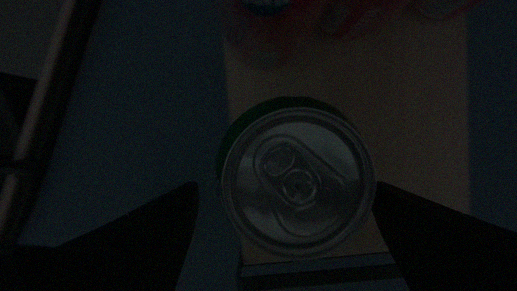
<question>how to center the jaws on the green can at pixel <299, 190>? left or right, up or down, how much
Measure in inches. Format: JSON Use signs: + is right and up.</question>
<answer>{"right_in": 0.2, "up_in": 0.3}</answer>
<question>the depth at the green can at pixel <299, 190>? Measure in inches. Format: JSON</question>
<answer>{"result_in": 3.8}</answer>
